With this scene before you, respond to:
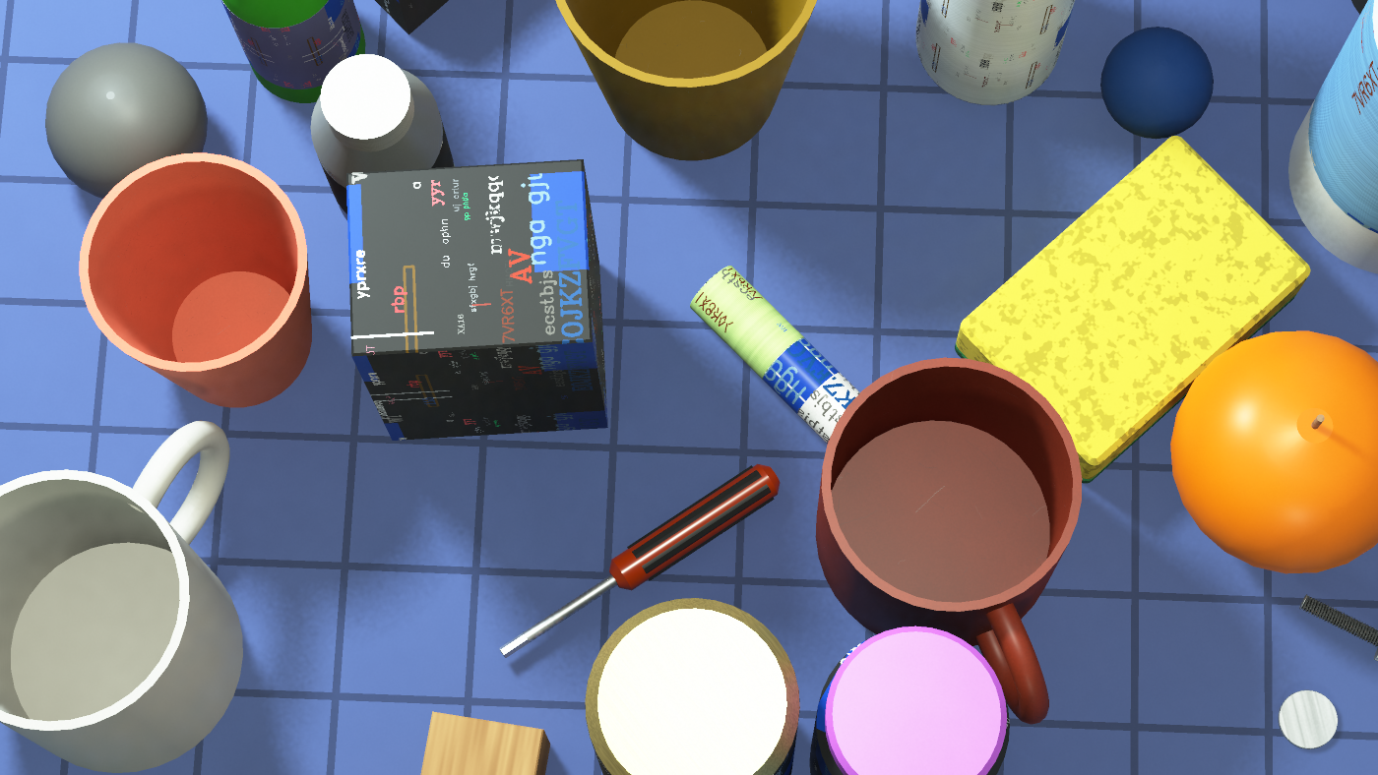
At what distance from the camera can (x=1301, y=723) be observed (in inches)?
40.87

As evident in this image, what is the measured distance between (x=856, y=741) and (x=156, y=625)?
0.894 feet

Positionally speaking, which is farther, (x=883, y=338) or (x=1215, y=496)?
(x=883, y=338)

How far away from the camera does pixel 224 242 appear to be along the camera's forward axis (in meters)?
1.059

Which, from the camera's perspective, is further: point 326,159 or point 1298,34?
point 1298,34

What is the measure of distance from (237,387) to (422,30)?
164 mm

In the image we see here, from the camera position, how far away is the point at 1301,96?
1.097 metres

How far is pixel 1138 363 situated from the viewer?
1041mm

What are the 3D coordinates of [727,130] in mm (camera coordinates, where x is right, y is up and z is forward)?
(14, 90, 1055)

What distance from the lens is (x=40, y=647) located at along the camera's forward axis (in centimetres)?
105.0

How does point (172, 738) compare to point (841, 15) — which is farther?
point (841, 15)

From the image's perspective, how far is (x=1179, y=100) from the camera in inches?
41.75

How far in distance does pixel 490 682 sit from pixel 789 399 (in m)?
0.143

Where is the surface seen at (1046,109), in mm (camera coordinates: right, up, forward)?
(130, 101, 1097)

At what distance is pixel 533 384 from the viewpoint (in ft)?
3.294

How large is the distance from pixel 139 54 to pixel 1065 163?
1.092 feet

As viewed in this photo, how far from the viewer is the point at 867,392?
3.250ft
